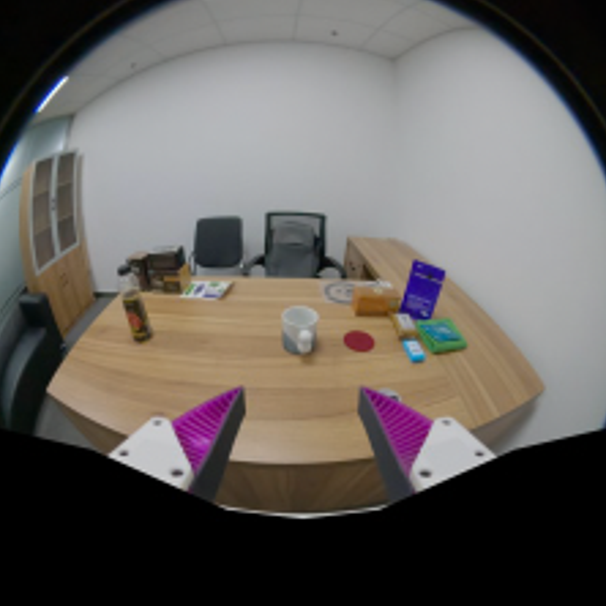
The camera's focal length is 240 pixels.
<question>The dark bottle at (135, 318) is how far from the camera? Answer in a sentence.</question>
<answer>The depth is 53.8 cm.</answer>
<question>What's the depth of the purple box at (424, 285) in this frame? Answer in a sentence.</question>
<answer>It's roughly 73.0 cm from the lens.</answer>
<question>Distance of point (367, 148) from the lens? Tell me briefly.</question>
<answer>165.2 cm, roughly.</answer>
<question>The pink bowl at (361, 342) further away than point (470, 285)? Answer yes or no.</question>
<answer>no</answer>
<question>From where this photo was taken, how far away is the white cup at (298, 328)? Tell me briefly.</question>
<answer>Estimated at 56.5 cm.</answer>
